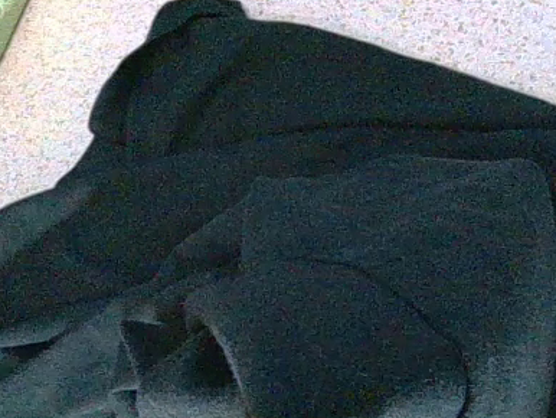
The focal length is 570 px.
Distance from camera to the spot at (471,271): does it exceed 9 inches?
No.
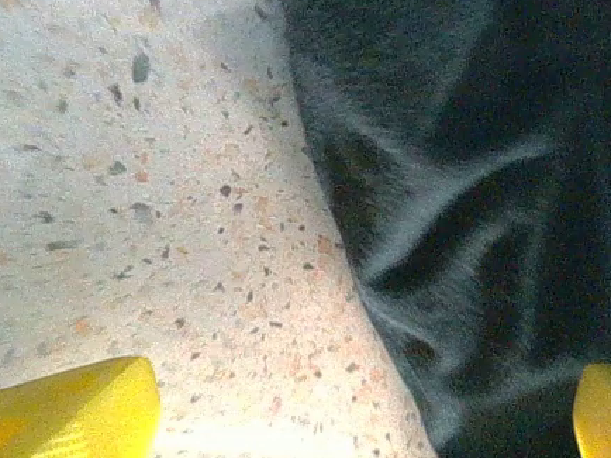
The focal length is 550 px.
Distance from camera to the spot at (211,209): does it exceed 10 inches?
No.
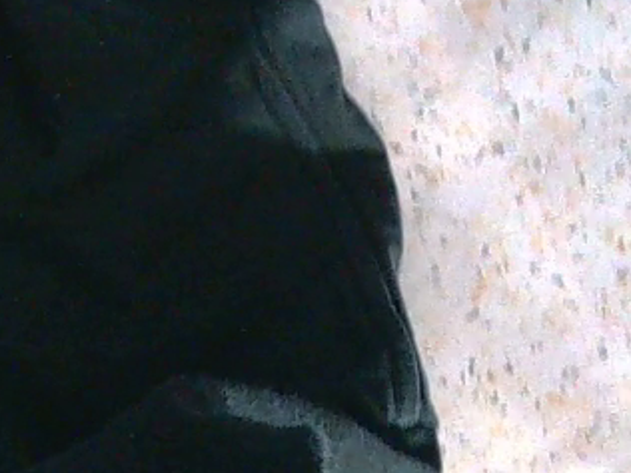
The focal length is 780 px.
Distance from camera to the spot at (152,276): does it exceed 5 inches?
Yes.
